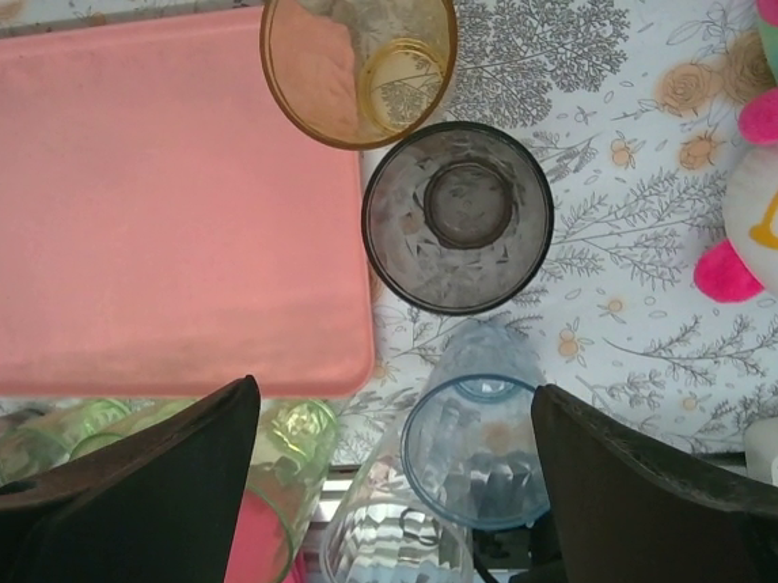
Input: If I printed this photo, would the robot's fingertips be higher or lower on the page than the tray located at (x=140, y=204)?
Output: Lower
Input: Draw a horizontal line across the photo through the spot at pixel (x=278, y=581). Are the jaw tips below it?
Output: No
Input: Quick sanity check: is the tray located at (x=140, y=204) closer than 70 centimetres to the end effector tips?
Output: Yes
